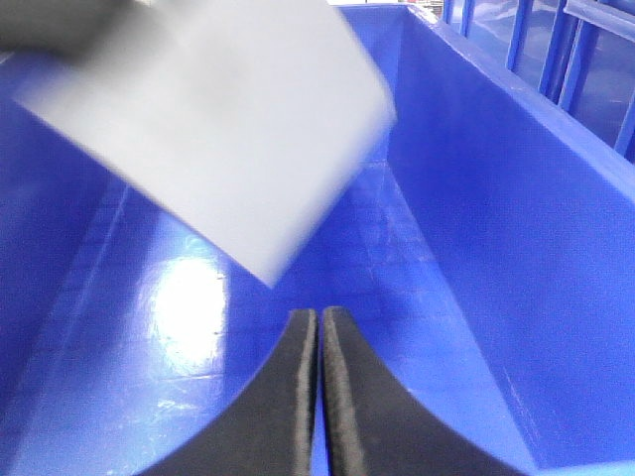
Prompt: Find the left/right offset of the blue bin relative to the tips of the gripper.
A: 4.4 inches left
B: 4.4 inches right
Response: B: 4.4 inches right

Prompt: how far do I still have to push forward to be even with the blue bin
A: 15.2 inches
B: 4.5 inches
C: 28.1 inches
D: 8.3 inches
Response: D: 8.3 inches

